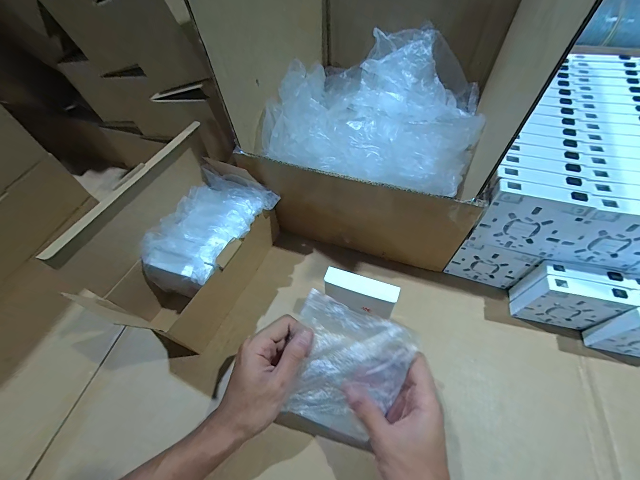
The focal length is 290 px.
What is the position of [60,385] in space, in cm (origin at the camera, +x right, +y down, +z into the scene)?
(-32.4, 18.2, 35.9)

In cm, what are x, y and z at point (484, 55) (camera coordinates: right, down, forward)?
(25.6, -28.7, 44.9)

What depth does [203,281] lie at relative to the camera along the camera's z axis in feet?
1.070

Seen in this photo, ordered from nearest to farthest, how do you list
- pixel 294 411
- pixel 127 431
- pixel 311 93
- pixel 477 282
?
pixel 294 411, pixel 127 431, pixel 477 282, pixel 311 93

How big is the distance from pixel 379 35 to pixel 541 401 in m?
0.540

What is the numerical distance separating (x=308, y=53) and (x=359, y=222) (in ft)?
0.978

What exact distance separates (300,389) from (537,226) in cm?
30.7

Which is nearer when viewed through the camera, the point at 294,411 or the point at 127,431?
the point at 294,411

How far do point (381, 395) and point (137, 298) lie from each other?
0.314 meters

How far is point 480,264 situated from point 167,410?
43.8 centimetres

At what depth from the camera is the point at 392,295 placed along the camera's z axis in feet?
1.061

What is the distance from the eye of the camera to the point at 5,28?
1.389ft

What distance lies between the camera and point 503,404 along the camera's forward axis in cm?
33.3

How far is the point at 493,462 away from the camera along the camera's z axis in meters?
0.307

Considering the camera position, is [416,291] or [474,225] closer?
[474,225]

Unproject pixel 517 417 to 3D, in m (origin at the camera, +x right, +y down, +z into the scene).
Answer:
(0.223, 0.201, 0.326)

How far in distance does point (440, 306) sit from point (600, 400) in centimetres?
19.6

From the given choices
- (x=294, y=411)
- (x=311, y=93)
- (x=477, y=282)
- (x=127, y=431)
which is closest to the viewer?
(x=294, y=411)

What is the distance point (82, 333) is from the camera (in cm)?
38.8

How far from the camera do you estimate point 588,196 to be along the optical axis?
282 mm

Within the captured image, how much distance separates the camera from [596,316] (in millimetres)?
346

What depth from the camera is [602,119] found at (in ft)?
1.149
